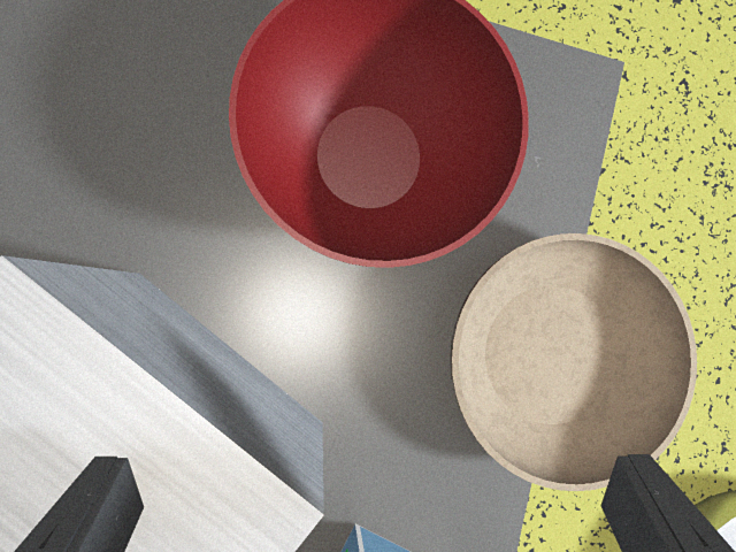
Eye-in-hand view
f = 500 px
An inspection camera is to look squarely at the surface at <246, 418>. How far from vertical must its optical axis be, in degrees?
Approximately 90 deg

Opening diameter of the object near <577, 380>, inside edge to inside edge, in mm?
Approximately 83 millimeters

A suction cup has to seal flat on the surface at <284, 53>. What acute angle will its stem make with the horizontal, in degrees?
Approximately 21 deg

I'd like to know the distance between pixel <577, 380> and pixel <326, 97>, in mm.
Approximately 142 millimeters

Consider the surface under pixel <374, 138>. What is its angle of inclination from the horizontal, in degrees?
Approximately 0 deg

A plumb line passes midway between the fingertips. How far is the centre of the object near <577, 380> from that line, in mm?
Approximately 79 millimeters

